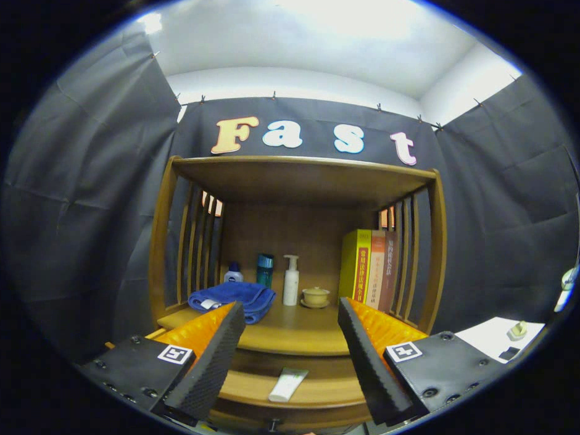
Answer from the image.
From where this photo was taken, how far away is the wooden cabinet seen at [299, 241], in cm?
70.1 centimetres
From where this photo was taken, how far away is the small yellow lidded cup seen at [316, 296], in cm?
57.1 centimetres
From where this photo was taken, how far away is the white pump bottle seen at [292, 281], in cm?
62.5 centimetres
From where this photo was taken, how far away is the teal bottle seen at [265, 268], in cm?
63.3 centimetres
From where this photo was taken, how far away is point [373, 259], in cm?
50.0 centimetres
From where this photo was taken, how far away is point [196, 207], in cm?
51.8 centimetres
